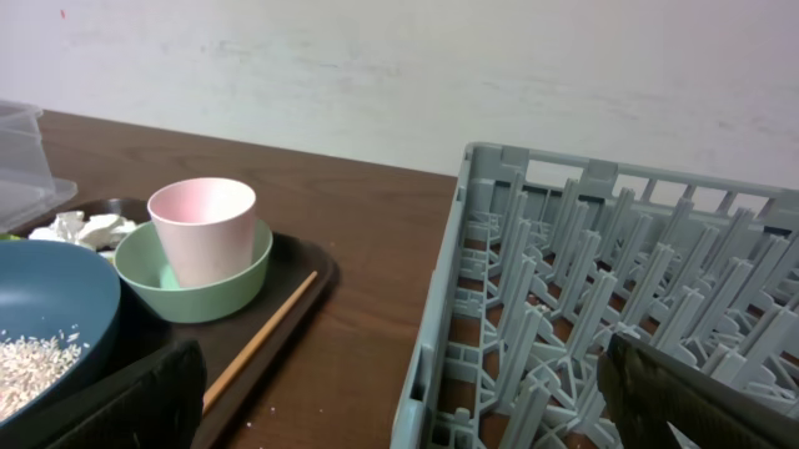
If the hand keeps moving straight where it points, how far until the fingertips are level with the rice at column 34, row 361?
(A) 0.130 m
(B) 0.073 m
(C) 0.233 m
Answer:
A
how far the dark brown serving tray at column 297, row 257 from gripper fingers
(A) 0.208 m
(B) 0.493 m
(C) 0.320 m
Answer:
C
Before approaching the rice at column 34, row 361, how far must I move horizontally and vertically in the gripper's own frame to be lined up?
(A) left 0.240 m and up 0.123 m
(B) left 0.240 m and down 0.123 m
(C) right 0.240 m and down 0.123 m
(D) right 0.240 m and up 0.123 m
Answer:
B
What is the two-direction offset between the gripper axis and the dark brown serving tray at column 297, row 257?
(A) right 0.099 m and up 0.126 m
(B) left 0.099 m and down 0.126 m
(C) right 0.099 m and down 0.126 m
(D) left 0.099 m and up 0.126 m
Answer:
B
